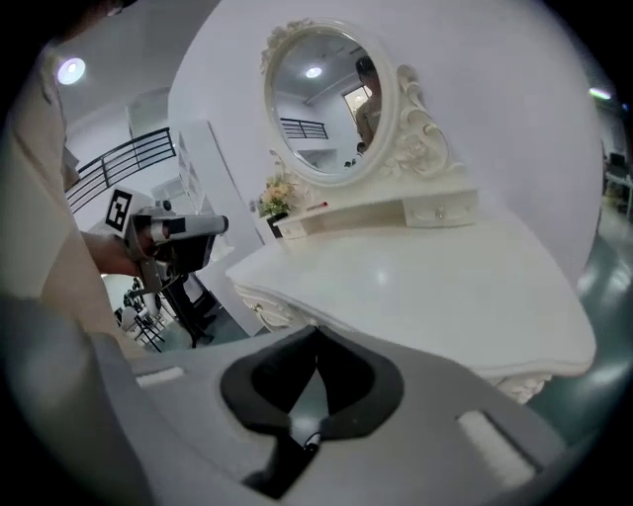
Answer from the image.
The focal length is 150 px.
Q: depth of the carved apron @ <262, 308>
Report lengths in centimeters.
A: It's roughly 49.4 centimeters from the lens.
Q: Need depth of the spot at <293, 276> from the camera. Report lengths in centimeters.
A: Approximately 39.3 centimeters.
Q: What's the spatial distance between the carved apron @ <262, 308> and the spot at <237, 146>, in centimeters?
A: About 104.7 centimeters.
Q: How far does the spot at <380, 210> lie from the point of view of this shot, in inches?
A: It's roughly 18.6 inches from the lens.
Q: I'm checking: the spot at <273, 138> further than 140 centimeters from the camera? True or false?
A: false
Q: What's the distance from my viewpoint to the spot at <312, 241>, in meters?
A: I'd say 0.565 meters.
